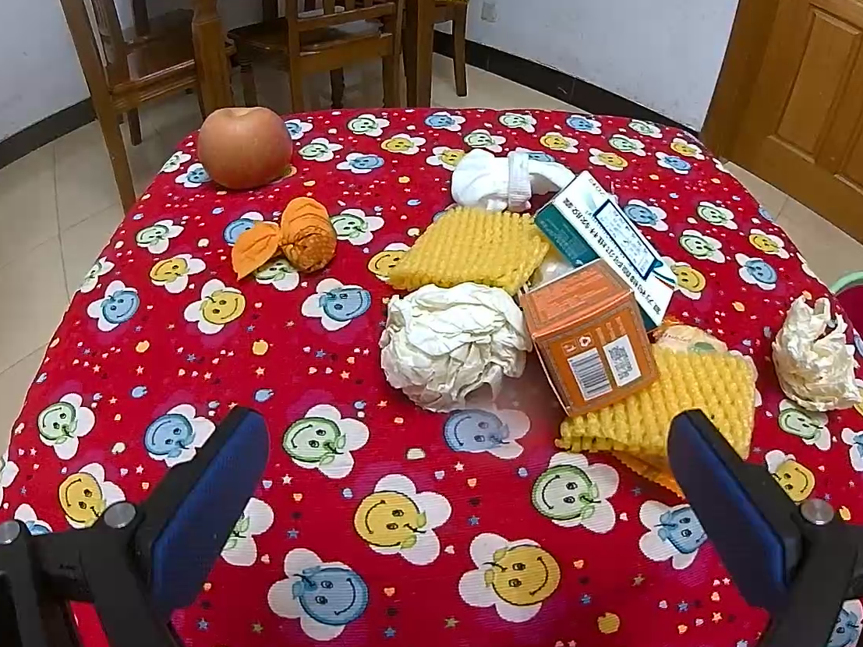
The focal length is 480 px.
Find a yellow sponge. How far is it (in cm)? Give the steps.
Pixel: (465, 245)
Endpoints: (411, 247), (545, 253)
Span in pixels = sqrt((545 - 411)^2 + (253 - 247)^2) = 134 px
True span: about 7.5 cm
Depth = focal length * true span / span in pixels = 480 * 7.5 / 134 = 26.9 cm
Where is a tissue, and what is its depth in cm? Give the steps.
Pixel: (447, 344)
Endpoints: (437, 286), (467, 396)
Span in pixels = sqrt((467 - 437)^2 + (396 - 286)^2) = 114 px
True span: about 5.0 cm
Depth = focal length * true span / span in pixels = 480 * 5.0 / 114 = 21.1 cm
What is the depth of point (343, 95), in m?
1.770
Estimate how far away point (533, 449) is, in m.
0.201
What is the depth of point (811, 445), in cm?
20.2
